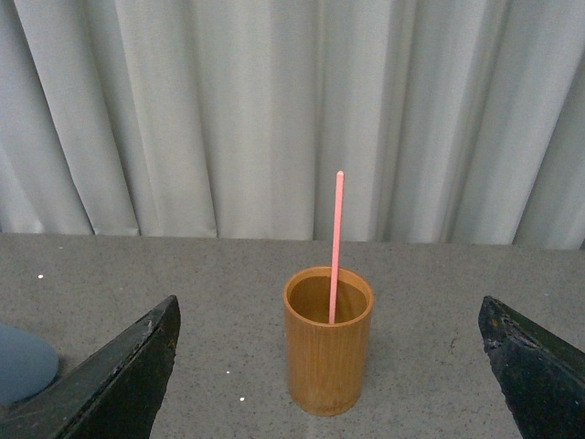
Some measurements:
Question: Relative to the hand, does the salmon-pink chopstick at 340,174 fall on the left or right?
Answer: right

Question: how much further forward from the gripper tips to the salmon-pink chopstick at 340,174
Report lengths in centimetres.
Answer: 25.5 centimetres

